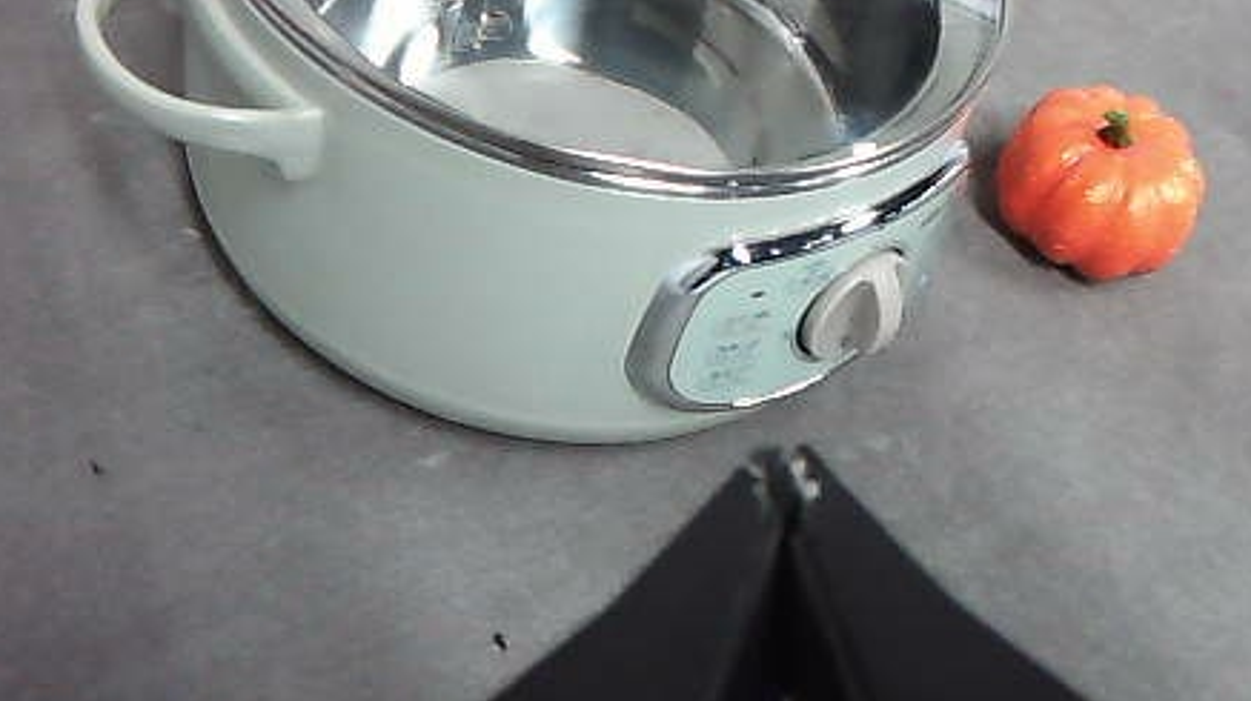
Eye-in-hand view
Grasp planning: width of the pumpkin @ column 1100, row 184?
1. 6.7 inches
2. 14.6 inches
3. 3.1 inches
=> 3.
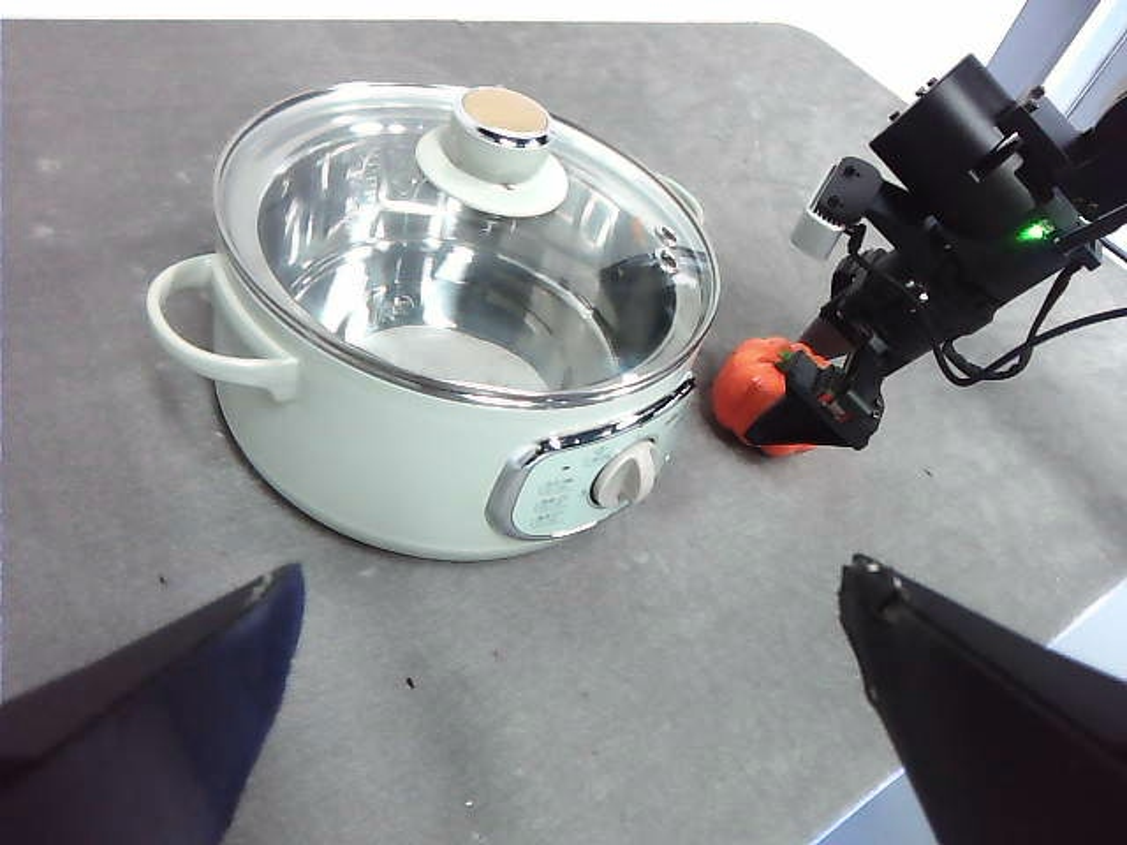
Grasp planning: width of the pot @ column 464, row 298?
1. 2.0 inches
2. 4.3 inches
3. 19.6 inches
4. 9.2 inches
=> 4.
